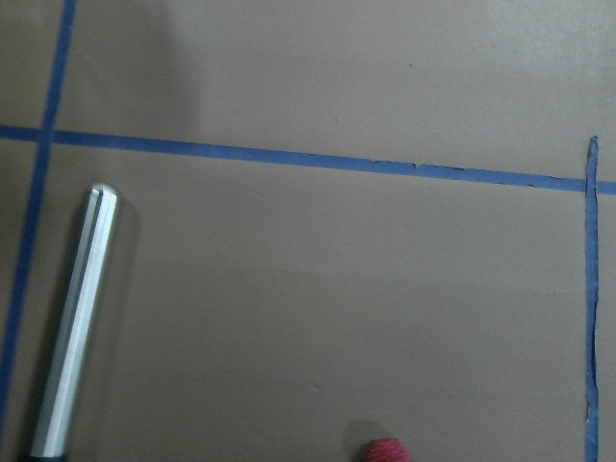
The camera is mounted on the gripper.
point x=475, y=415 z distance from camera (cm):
30.6
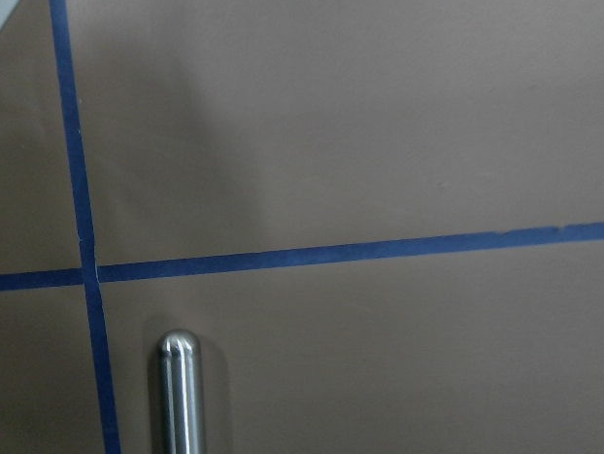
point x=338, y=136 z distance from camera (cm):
25.1
